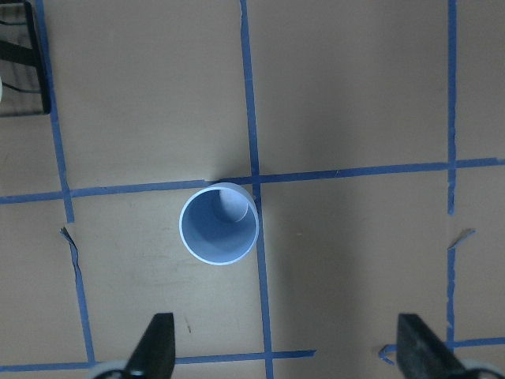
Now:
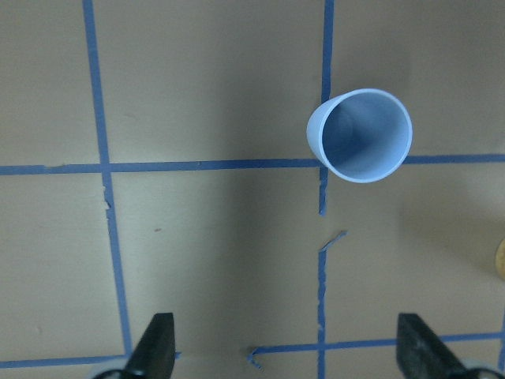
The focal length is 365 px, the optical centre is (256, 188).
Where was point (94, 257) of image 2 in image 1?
[161, 256]
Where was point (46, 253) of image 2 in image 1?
[112, 246]
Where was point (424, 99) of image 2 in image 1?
out of view
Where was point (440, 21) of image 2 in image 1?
out of view
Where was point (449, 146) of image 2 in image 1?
out of view
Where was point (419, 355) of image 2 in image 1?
on the gripper
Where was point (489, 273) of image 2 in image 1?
out of view
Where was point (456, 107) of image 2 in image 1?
out of view
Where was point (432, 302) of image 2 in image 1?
out of view
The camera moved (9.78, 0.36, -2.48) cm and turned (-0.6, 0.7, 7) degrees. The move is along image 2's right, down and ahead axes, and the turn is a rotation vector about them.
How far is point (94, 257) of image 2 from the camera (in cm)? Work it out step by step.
Match in image 1: (161, 256)
Lens distortion: small
Without the rotation = (161, 256) rotated by (0.6, -0.7, -7) degrees = (165, 264)
Shift in x = 165 − 94 = 71 px
Pixels from centre = 165 − 256 = -91 px
Depth = (focal length × move right − pixels from centre × move ahead) ÷ shift = (365 × 9.78 − (-91) × (-2.48)) ÷ 71 = (3569.7 − 225.68) ÷ 71 = 3344.02 ÷ 71 = 47.1 cm
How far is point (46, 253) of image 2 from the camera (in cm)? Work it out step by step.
Match in image 1: (112, 246)
Lens distortion: small
Without the rotation = (112, 246) rotated by (0.6, -0.7, -7) degrees = (115, 260)
Shift in x = 115 − 46 = 69 px
Pixels from centre = 115 − 256 = -141 px
Depth = (focal length × move right − pixels from centre × move ahead) ÷ shift = (365 × 9.78 − (-141) × (-2.48)) ÷ 69 = (3569.7 − 349.68) ÷ 69 = 3220.02 ÷ 69 = 46.7 cm
